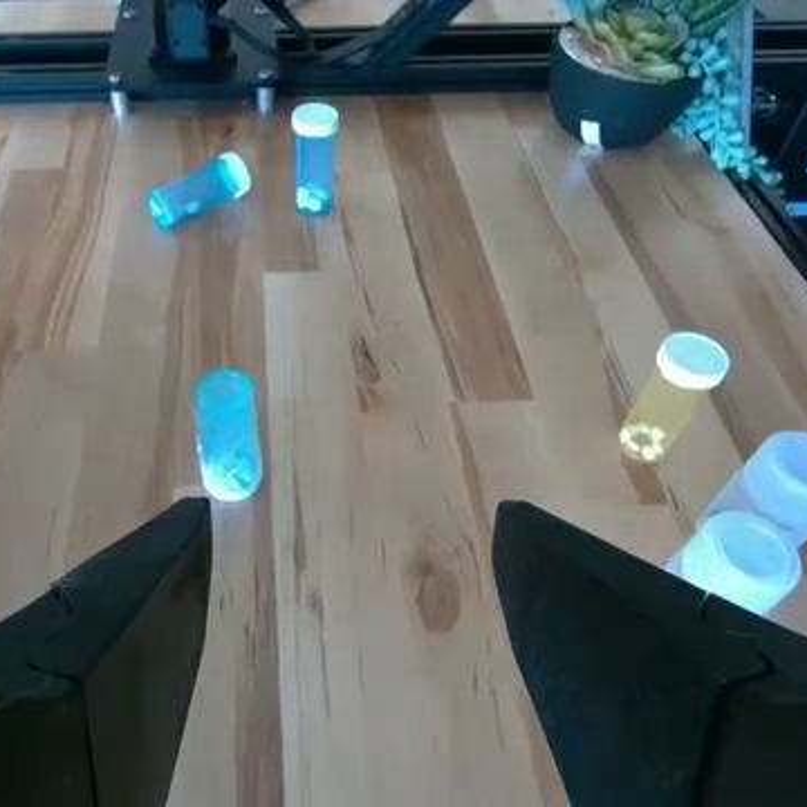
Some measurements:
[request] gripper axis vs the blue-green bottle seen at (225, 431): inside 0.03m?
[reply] no
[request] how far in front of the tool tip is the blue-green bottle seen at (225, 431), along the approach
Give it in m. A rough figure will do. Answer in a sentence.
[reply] Looking down the gripper's axis, the fingertips are behind the blue-green bottle seen at (225, 431) by 0.17m.
